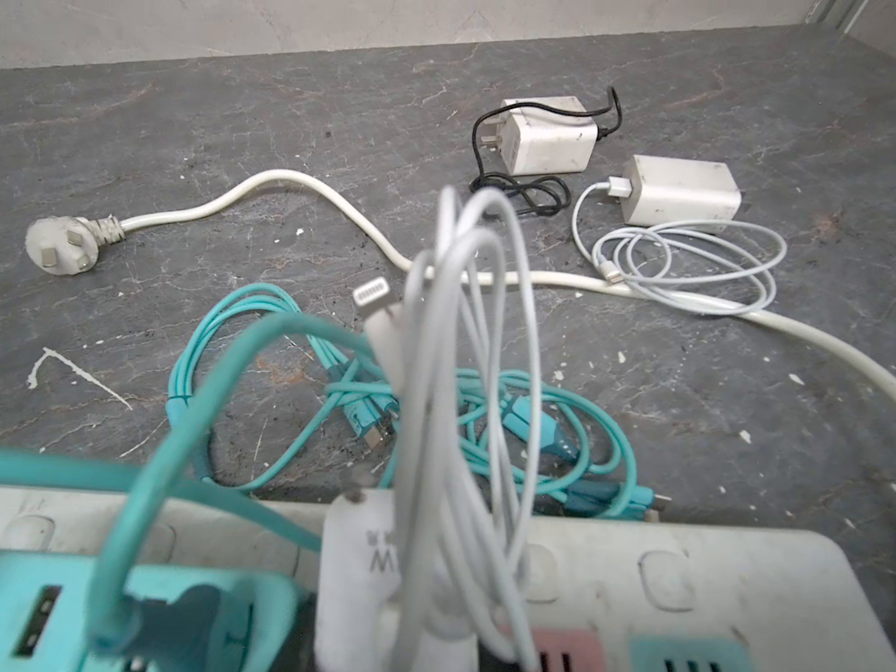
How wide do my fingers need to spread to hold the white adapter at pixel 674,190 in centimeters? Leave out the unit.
4.3
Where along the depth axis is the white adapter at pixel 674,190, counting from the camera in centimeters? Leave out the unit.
26.3
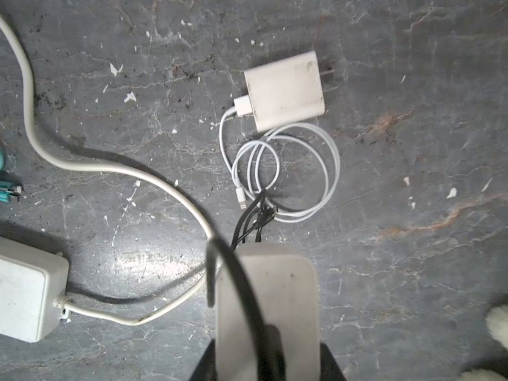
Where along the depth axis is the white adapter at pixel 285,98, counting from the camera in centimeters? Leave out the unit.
20.7
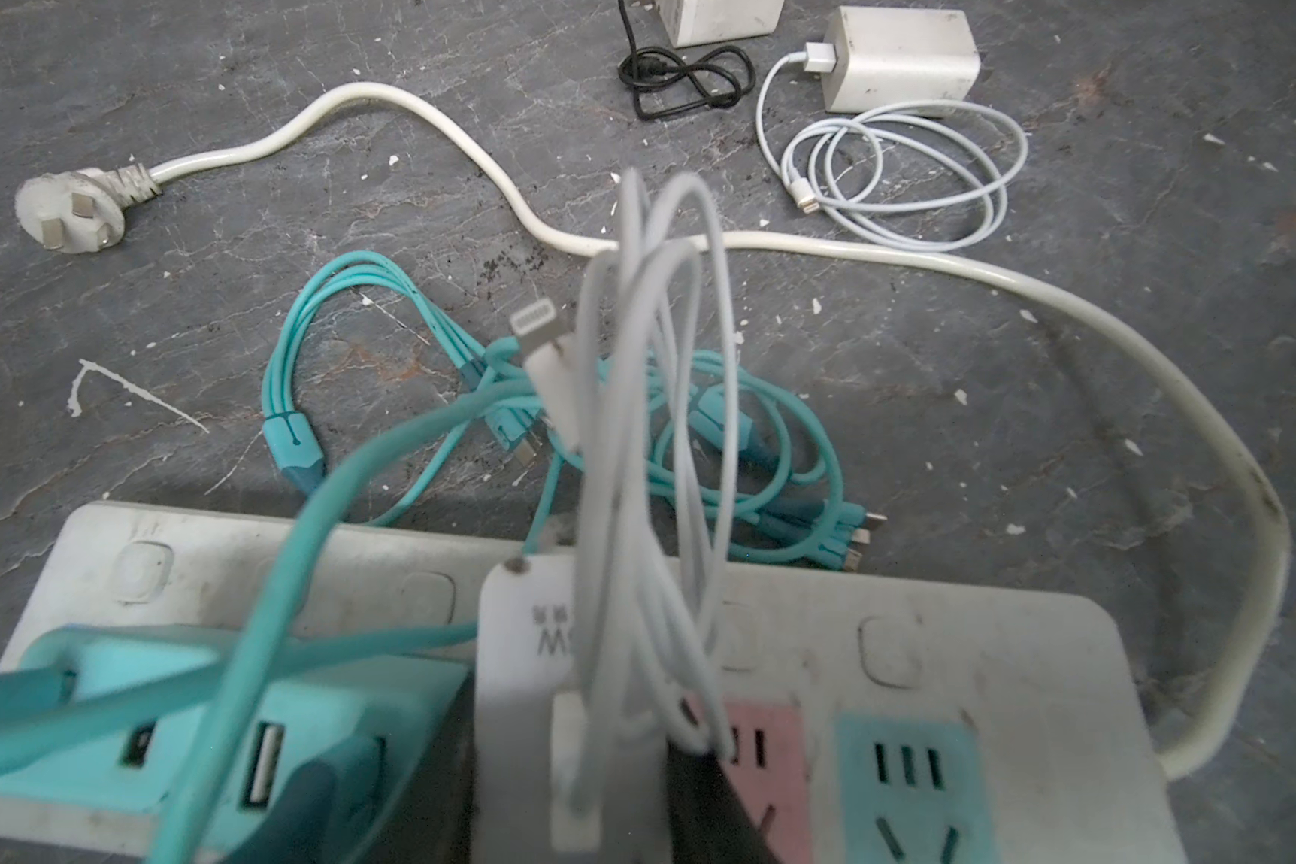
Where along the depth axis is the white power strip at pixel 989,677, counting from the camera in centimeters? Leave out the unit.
12.6
